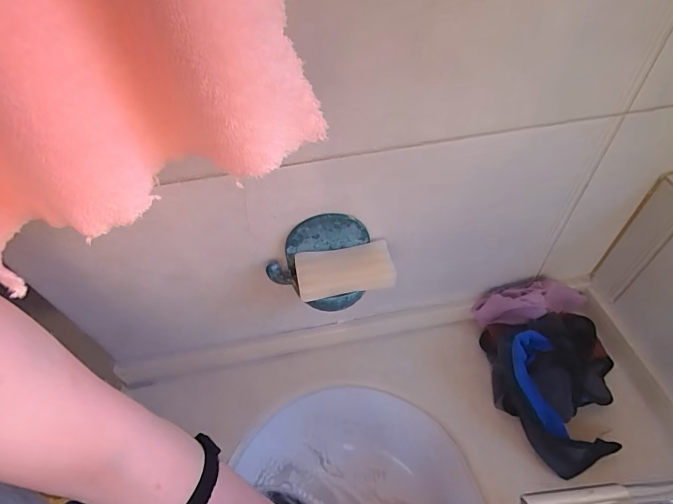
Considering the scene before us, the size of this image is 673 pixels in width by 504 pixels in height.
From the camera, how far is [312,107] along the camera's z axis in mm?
215

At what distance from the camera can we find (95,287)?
42.6 cm

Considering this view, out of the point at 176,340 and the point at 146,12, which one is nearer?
the point at 146,12

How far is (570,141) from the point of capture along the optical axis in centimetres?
38.3

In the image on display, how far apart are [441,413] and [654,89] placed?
0.418 m

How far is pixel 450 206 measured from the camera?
43.2 centimetres

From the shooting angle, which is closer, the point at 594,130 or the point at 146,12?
the point at 146,12

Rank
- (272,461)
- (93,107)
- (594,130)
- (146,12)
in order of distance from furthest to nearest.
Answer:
(272,461), (594,130), (93,107), (146,12)

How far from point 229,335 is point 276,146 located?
0.371m

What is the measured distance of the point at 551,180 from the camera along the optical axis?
42.1cm

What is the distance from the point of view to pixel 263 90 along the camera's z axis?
0.623 ft

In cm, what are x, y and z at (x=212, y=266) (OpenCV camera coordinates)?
(-13.7, 1.7, 43.2)

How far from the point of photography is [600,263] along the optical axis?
53.5cm

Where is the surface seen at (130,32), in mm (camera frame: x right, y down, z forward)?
(-86, -91, 169)

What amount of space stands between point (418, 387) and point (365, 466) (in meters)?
0.171

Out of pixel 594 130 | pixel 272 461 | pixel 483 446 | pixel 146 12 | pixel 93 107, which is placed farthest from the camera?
pixel 272 461

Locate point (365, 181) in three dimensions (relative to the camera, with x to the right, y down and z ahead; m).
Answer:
(0.028, -0.067, 0.379)

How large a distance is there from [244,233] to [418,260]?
0.727 feet

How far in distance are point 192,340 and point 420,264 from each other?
0.317 m

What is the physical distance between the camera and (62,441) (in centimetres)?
26.4

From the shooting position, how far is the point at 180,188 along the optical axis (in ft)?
1.150

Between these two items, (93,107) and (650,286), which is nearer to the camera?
(93,107)

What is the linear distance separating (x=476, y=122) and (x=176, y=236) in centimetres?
30.2
